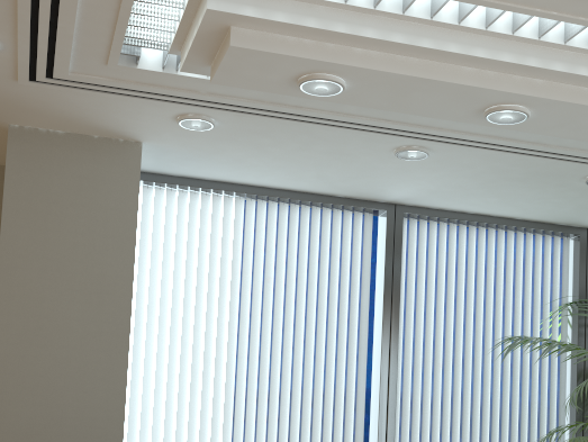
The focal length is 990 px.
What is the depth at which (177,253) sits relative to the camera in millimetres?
6996

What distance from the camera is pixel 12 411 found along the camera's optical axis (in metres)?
5.76

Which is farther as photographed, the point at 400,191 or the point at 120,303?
the point at 400,191

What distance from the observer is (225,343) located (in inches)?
276

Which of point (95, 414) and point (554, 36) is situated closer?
point (554, 36)

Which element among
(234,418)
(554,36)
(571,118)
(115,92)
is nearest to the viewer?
(554,36)

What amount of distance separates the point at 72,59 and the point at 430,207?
3245 millimetres

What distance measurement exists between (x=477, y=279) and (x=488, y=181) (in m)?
1.09

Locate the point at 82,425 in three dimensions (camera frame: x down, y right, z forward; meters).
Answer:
(1.21, -1.26, 5.84)

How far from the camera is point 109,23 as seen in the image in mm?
4660

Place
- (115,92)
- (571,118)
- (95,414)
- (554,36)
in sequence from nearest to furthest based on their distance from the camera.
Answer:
(554,36) < (571,118) < (115,92) < (95,414)

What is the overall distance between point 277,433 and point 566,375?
2.37 metres

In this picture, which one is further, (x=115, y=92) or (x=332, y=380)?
(x=332, y=380)

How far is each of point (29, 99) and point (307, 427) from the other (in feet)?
9.63

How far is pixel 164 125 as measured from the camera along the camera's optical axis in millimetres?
5987

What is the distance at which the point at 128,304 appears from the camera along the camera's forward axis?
6076 millimetres

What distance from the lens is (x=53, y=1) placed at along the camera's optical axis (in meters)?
4.47

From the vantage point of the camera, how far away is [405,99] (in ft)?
15.9

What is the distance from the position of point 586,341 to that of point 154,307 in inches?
131

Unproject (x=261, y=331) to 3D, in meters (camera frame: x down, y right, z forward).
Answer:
(0.79, -0.23, 7.09)

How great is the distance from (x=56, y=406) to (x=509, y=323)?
3.55m

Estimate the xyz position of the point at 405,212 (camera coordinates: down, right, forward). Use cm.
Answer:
(-6, 83, 742)

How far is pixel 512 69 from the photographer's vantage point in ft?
15.2
